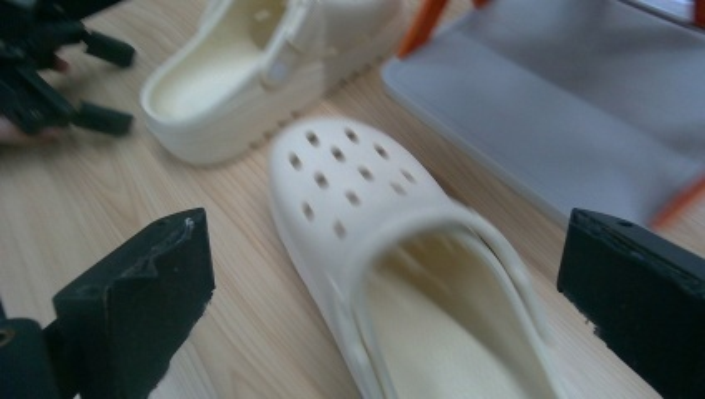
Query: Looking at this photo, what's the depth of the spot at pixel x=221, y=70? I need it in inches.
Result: I'd say 13.0 in.
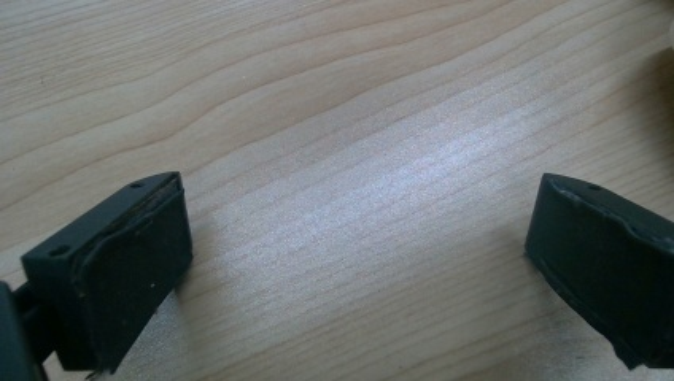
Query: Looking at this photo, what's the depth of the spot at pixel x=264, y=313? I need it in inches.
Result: I'd say 3.7 in.
